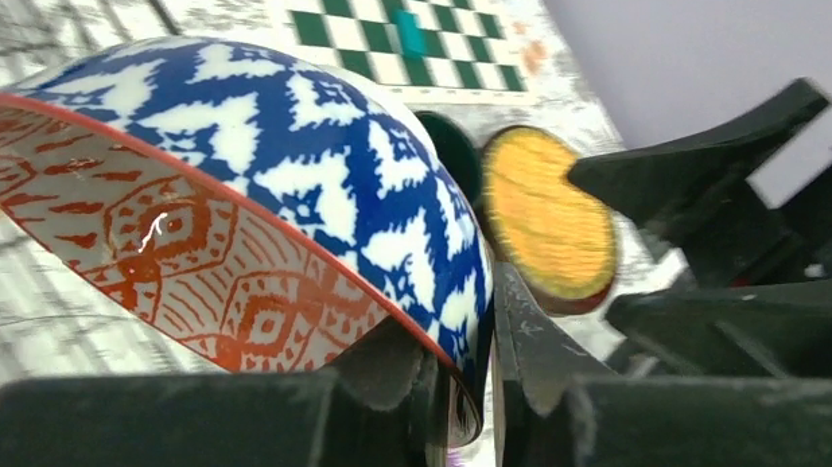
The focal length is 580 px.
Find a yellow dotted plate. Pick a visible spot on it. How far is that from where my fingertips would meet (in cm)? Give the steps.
Where the fingertips would meet: pixel (472, 274), depth ≈ 14.9 cm
Yellow dotted plate: pixel (551, 225), depth ≈ 58.3 cm
Forward = object depth - fingertip depth = 58.3 - 14.9 = 43.4 cm
Right of the fingertips ≈ 7.3 cm
Down from the fingertips ≈ 0.6 cm
Straight-line distance = √(forward² + right² + down²) = √(43.4² + 7.3² + 0.6²) = 44.0 cm
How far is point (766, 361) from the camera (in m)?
0.198
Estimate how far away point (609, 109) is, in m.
0.855
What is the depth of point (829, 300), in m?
0.182
